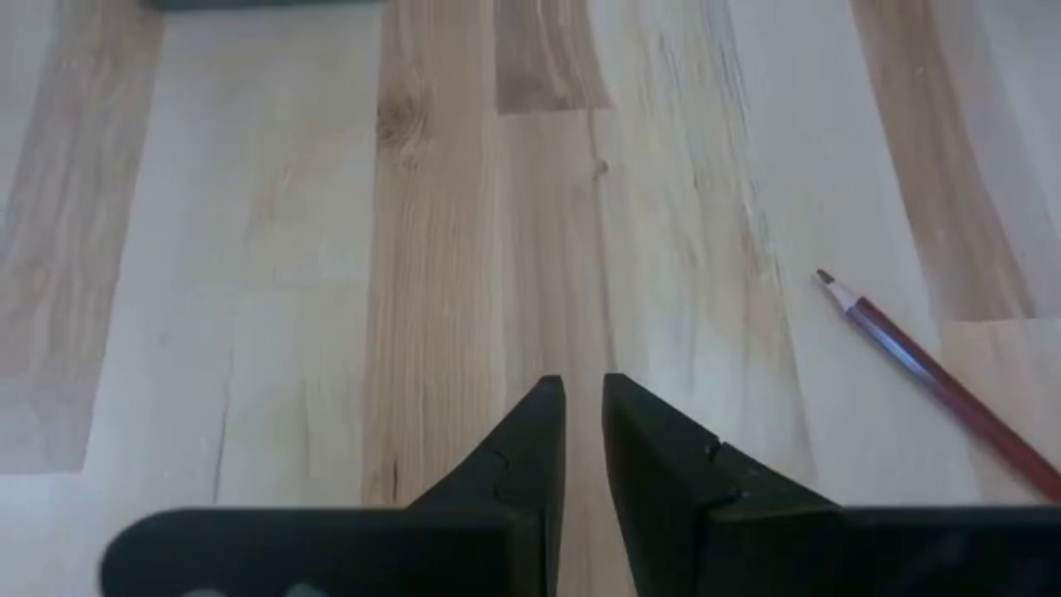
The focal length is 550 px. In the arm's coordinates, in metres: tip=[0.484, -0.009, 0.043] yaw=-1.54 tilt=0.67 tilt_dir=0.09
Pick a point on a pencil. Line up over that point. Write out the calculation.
Pencil: pixel (985, 425)
Spot straight below the gripper: (570, 418)
Gap right in the image ≈ 0.119 m
Gap up in the image ≈ -0.003 m
Image right, in the arm's axes = (cos(yaw), sin(yaw)) = (cos(-1.54), sin(-1.54)) = (0.031, -1.000)
Image up, in the arm's axes = (-sin(yaw), cos(yaw)) = (1.000, 0.031)
Move = gap right × image right + gap up × image up = 0.119 × (0.031, -1.000) + (-0.003) × (1.000, 0.031) = (0.001, -0.119) m
New position = tip + move = (0.484, -0.009) + (0.001, -0.119) = (0.485, -0.128) m
Distance to move = √(0.001² + (-0.119)²) = 0.119 m
Lined up before the move (within 0.02 m)? 0.119 ≥ 0.02, so no
